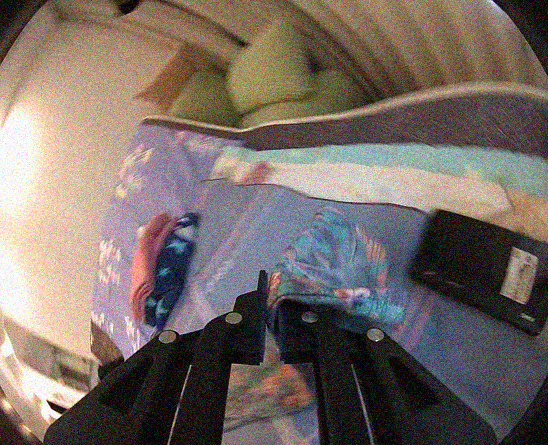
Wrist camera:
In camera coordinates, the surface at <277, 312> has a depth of 85 millimetres.
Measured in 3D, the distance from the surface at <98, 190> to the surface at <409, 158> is 1611 millimetres.
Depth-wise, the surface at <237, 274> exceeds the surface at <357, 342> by 244 millimetres.
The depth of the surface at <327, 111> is 633 millimetres.
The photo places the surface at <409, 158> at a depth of 214 millimetres.
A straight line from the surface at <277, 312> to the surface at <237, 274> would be 233 millimetres long.
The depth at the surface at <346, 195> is 254 millimetres.
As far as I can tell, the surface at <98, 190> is 1073 millimetres from the camera.
